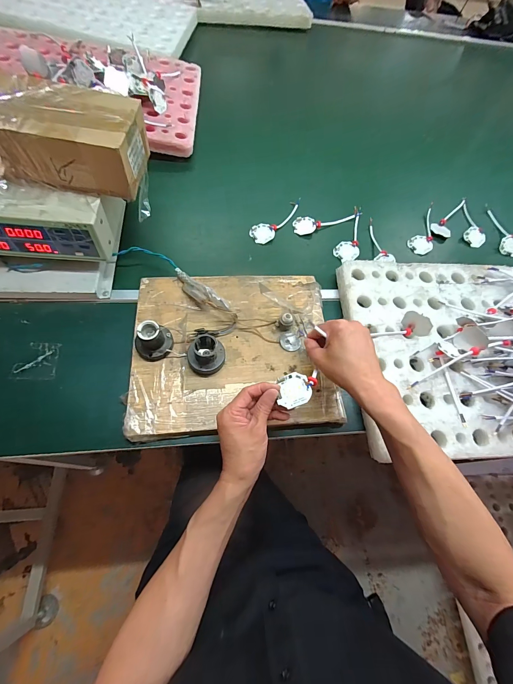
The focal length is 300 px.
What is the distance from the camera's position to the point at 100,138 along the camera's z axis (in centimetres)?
39.7

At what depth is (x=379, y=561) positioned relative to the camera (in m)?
1.029

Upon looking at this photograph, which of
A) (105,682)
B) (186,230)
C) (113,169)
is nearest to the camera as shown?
(105,682)

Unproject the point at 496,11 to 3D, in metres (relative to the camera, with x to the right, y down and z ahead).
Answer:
(0.945, -1.303, 1.163)

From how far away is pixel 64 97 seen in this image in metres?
0.430

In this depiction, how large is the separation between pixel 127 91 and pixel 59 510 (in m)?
1.180

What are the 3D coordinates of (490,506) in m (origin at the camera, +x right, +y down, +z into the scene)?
(0.797, 0.560, 1.005)

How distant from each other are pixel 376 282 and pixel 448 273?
0.162 meters

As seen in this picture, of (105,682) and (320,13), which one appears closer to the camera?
(105,682)

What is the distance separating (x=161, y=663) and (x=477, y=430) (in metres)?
0.515

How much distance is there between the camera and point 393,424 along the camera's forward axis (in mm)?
343

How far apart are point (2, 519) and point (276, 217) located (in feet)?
4.193

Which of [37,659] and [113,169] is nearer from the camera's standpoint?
[113,169]

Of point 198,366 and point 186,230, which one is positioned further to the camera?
point 186,230

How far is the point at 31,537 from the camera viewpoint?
0.967m

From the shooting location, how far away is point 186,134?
0.691m

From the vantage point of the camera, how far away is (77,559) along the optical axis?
939 millimetres

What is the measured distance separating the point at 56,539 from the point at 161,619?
849 millimetres

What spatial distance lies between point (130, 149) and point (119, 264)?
0.198m

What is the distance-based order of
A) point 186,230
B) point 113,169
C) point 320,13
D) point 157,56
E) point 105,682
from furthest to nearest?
point 320,13, point 157,56, point 186,230, point 113,169, point 105,682

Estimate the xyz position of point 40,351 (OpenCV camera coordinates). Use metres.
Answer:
(-0.347, 0.016, 0.474)

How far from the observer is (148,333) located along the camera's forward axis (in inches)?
17.93

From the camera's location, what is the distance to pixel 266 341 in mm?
503
